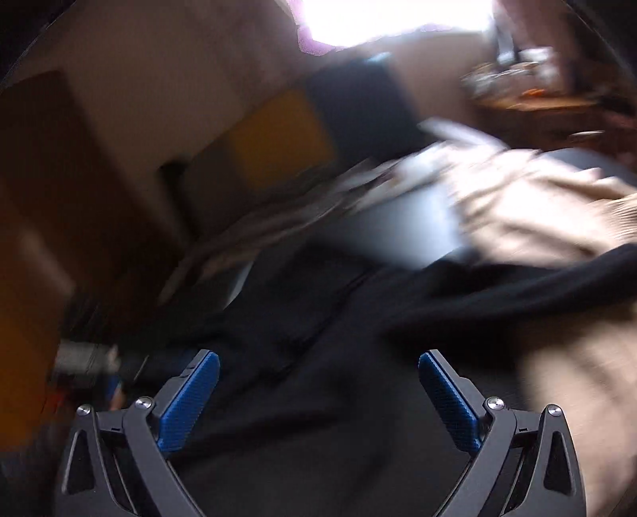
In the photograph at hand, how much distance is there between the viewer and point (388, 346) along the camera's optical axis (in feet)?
0.77

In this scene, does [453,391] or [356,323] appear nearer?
[453,391]

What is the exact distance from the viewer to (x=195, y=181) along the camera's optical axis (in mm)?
1046

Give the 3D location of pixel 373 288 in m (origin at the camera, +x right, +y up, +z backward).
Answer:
(0.072, -0.020, -0.311)

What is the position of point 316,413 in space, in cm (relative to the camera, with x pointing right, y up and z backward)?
(-0.1, -13.6, -20.9)

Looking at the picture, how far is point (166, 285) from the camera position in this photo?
94.9cm

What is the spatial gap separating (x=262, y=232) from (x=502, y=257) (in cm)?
81.8

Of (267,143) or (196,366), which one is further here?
(267,143)

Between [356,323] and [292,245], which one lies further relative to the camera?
[292,245]

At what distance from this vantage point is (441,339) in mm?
206

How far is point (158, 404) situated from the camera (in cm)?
6.4

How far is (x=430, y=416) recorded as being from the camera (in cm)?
16.2

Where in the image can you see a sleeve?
(518, 286)

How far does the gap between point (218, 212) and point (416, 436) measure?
120.9cm

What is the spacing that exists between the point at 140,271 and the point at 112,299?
25.6cm

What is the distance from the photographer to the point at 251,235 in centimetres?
93.3

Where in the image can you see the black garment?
(319, 398)

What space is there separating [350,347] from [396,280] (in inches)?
4.14

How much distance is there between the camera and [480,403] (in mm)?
64
